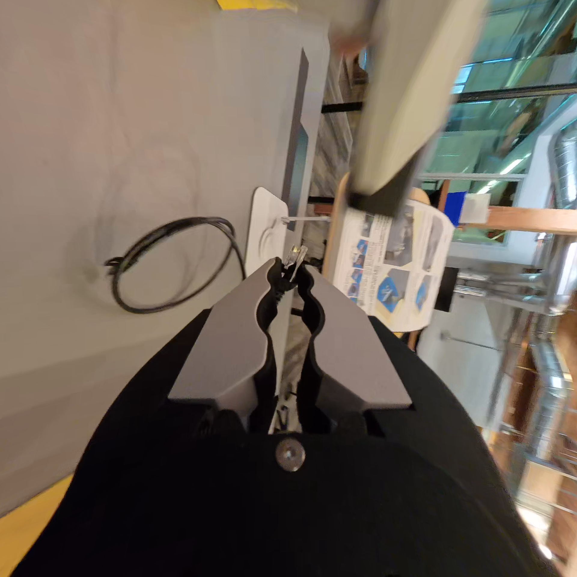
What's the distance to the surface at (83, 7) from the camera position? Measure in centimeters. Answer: Its depth is about 19.3 centimeters.
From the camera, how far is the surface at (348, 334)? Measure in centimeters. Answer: Depth: 8.4 centimeters.
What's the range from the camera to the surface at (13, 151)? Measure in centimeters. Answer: I'd say 17.3 centimeters.
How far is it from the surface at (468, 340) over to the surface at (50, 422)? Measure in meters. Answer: Close to 5.080 meters.
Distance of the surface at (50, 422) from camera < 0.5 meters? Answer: yes
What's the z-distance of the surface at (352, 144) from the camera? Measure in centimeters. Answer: 414.2 centimeters from the camera.
